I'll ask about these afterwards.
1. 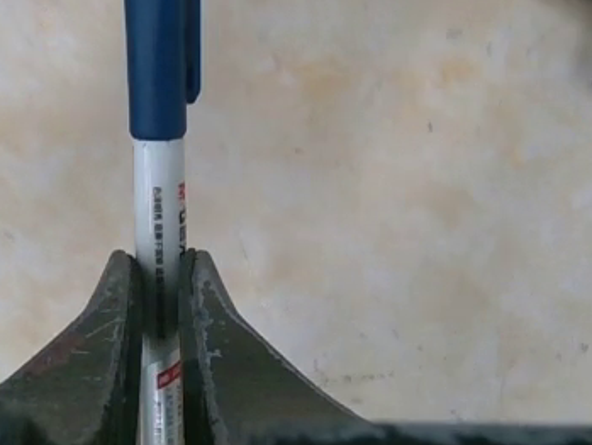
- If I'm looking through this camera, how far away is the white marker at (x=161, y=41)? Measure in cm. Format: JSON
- {"value_cm": 12.7}
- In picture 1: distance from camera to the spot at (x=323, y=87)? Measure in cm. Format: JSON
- {"value_cm": 28.0}
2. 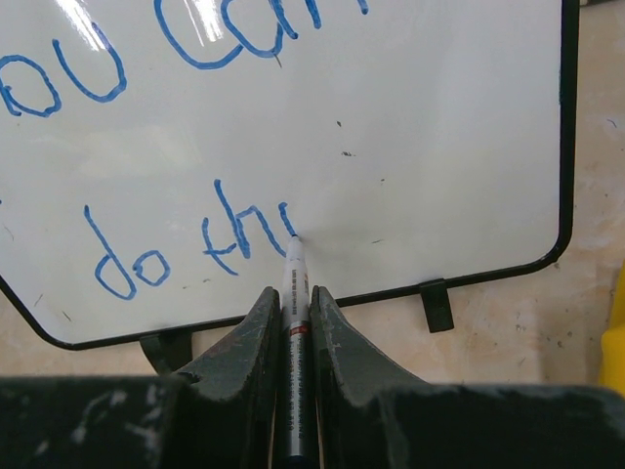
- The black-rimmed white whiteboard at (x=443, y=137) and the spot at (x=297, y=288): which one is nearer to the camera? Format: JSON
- {"value": "spot at (x=297, y=288)"}
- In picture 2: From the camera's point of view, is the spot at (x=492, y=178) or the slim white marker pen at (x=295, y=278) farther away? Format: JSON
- {"value": "spot at (x=492, y=178)"}
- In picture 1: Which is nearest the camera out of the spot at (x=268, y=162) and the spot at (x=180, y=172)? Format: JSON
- {"value": "spot at (x=180, y=172)"}
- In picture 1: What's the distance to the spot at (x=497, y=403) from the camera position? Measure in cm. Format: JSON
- {"value_cm": 26.7}
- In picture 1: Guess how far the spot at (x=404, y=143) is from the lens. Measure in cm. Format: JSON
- {"value_cm": 27.6}
